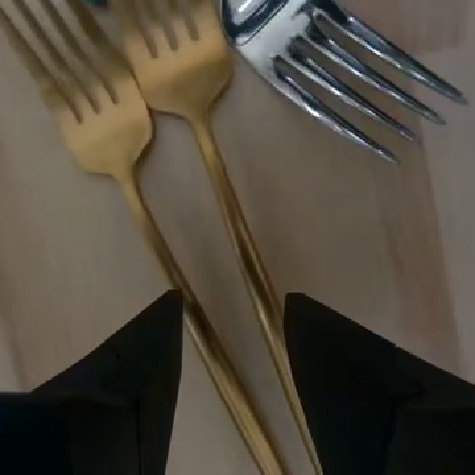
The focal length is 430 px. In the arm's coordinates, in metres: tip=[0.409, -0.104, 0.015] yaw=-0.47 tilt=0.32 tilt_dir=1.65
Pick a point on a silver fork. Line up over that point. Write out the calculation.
Silver fork: at (263, 27)
Spot straight below the gripper: (246, 302)
Offset right in the picture ≈ 0.005 m
Offset up in the picture ≈ 0.074 m
Picture right, in the arm's axes = (cos(yaw), sin(yaw)) = (cos(-0.47), sin(-0.47)) = (0.892, -0.453)
Picture up, in the arm's axes = (-sin(yaw), cos(yaw)) = (0.453, 0.892)
Move = offset right · picture right + offset up · picture up = 0.005 · (0.892, -0.453) + 0.074 · (0.453, 0.892) = (0.038, 0.064) m
Target = tip + move = (0.409, -0.104) + (0.038, 0.064) = (0.447, -0.040) m
Distance to move = √(0.038² + 0.064²) = 0.074 m
Lined up before the move (within 0.02 m)? 0.074 ≥ 0.02, so no
